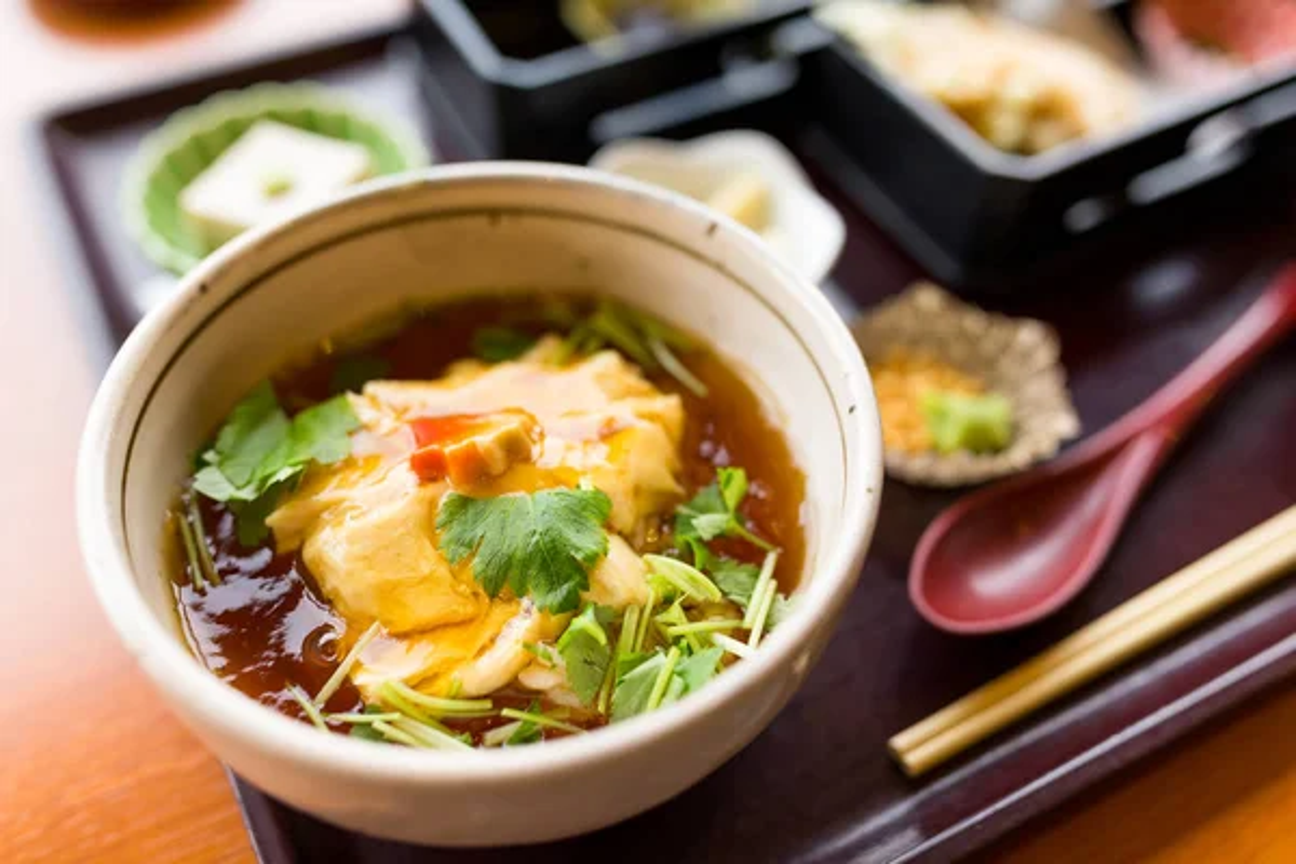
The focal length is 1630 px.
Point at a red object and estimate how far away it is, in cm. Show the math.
Position in the image: (467, 446)
Endpoints: (411, 456), (538, 433)
Apparent size = √((538 − 411)² + (456 − 433)²) = 129 px
Real size ≈ 2.4 cm
Depth = focal length × real size ÷ apparent size = 1630 × 2.4 ÷ 129 = 30.3 cm
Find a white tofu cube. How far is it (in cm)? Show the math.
Position in the image: (268, 178)
Endpoints: (182, 210), (363, 147)
Apparent size = √((363 − 182)² + (210 − 147)²) = 192 px
Real size ≈ 5.0 cm
Depth = focal length × real size ÷ apparent size = 1630 × 5.0 ÷ 192 = 42.4 cm
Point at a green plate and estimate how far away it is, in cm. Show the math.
Position in the image: (221, 132)
Endpoints: (122, 199), (398, 124)
Apparent size = √((398 − 122)² + (199 − 124)²) = 286 px
Real size ≈ 7.8 cm
Depth = focal length × real size ÷ apparent size = 1630 × 7.8 ÷ 286 = 44.5 cm
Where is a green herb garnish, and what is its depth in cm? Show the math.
Position in the image: (528, 541)
Endpoints: (437, 530), (605, 549)
Apparent size = √((605 − 437)² + (549 − 530)²) = 169 px
Real size ≈ 3.1 cm
Depth = focal length × real size ÷ apparent size = 1630 × 3.1 ÷ 169 = 29.9 cm
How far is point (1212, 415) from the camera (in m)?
0.401
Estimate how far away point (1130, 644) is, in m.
0.341
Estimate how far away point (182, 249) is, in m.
0.415
